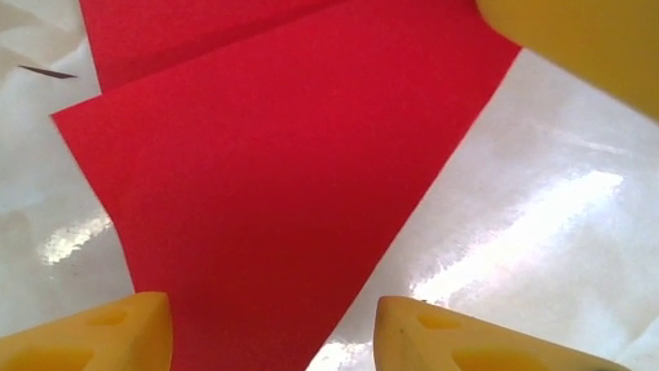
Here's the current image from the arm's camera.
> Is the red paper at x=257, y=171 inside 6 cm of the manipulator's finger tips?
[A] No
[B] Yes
B
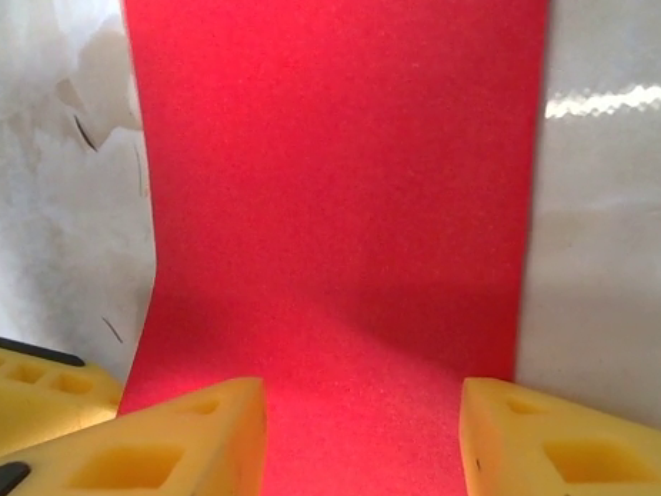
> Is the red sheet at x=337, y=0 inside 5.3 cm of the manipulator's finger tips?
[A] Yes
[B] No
B
